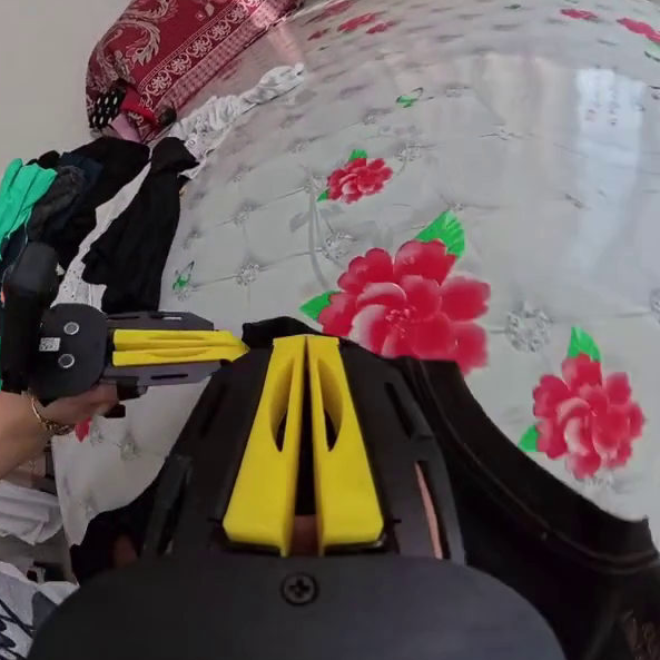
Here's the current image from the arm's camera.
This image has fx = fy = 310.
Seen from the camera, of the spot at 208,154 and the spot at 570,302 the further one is the spot at 208,154.
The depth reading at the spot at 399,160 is 13.3 inches.
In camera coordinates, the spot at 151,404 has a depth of 14.1 inches.
